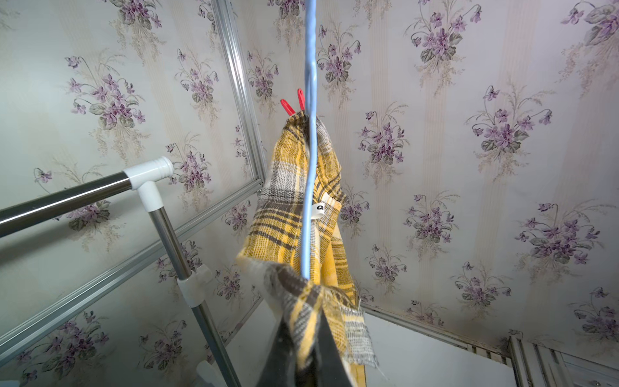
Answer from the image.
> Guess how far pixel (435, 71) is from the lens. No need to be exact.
Approx. 45 cm
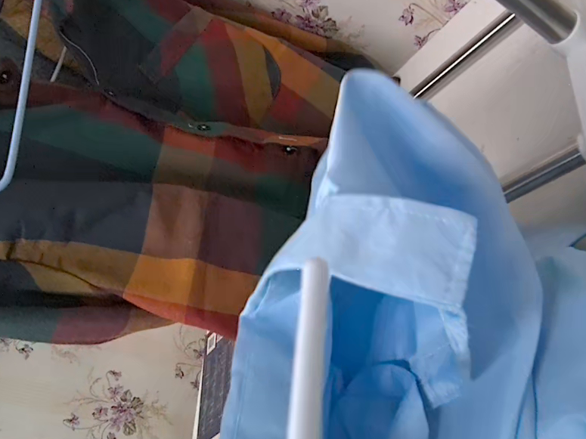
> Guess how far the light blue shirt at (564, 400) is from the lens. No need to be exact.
Approx. 21 cm
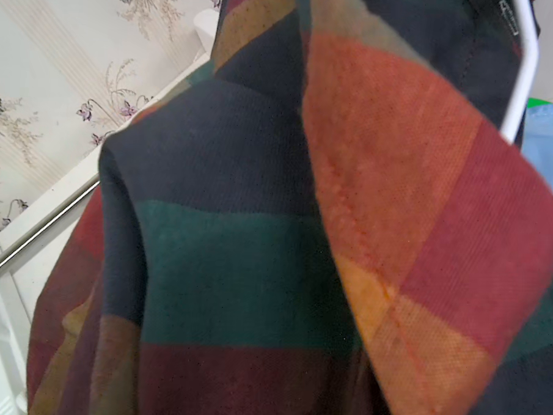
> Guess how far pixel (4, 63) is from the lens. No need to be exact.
Approx. 48 cm
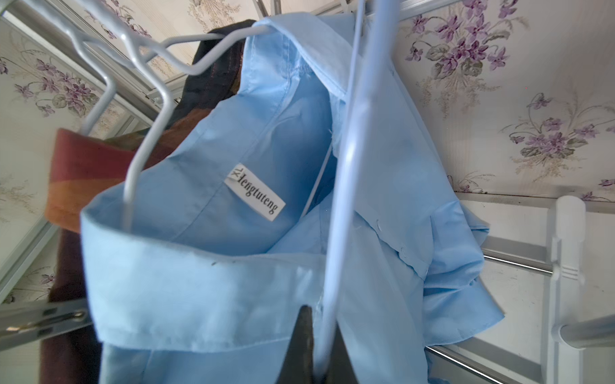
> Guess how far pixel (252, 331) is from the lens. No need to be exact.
Approx. 11 cm
